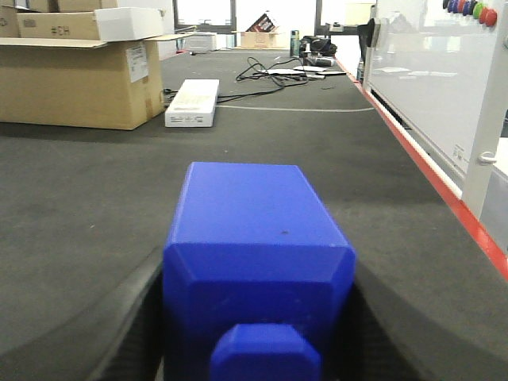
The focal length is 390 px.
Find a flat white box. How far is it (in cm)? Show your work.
Position in the image: (193, 102)
Opposite edges: (170, 103), (216, 103)
Apparent size = 216 - 170 = 46 px
Real size ≈ 14.9 cm
Distance = focal length * real size / apparent size = 390 * 14.9 / 46 = 126.3 cm
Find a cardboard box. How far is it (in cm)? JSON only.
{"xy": [71, 82], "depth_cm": 110.8}
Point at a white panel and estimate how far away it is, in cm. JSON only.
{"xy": [421, 87], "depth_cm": 107.8}
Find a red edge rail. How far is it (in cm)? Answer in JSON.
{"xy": [455, 203], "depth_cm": 73.1}
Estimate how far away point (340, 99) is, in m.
1.559
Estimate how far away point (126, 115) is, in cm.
112.7
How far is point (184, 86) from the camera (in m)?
1.533
